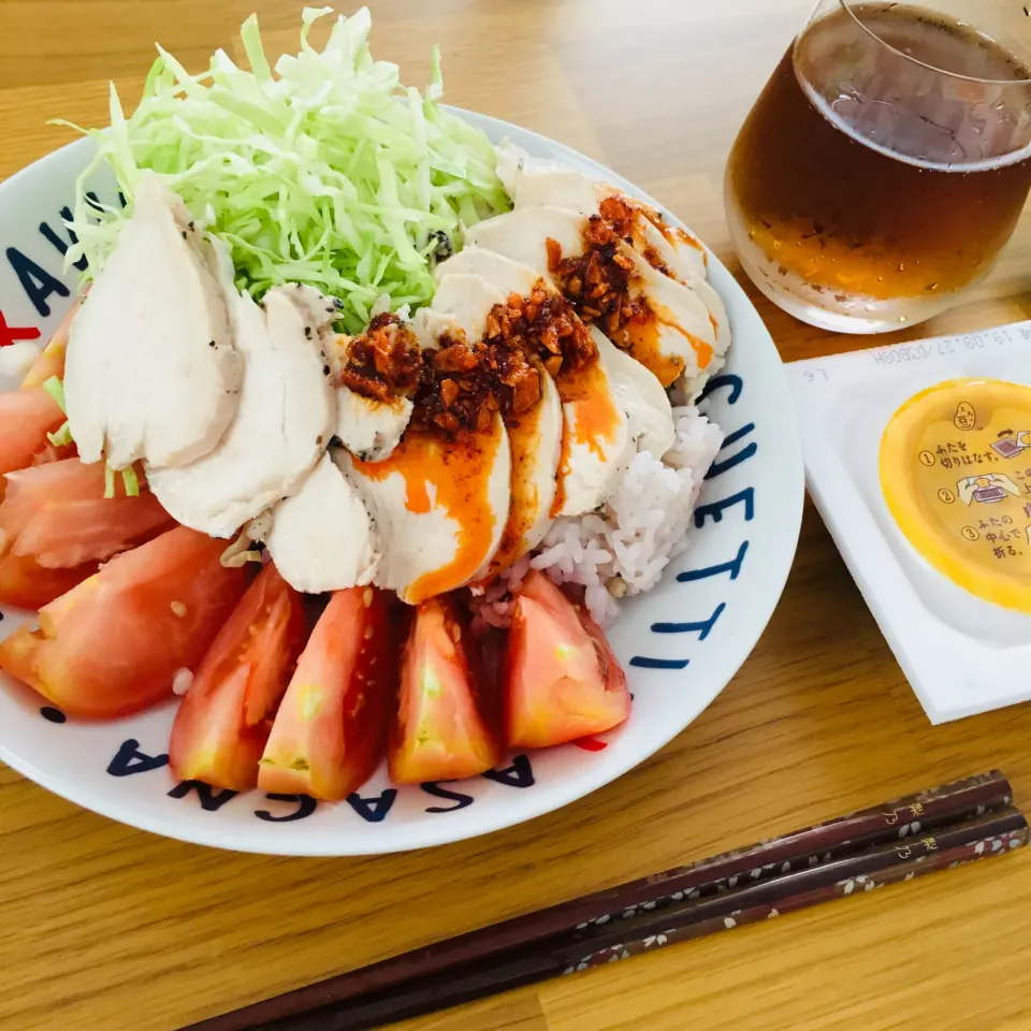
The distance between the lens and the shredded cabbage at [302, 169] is 40.2 centimeters.
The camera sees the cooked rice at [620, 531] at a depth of 40.4 centimeters.
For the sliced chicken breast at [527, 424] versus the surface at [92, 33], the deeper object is the surface at [92, 33].
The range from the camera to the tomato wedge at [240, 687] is 35.4 centimeters.
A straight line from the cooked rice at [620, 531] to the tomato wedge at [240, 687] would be 12.0 centimeters long.
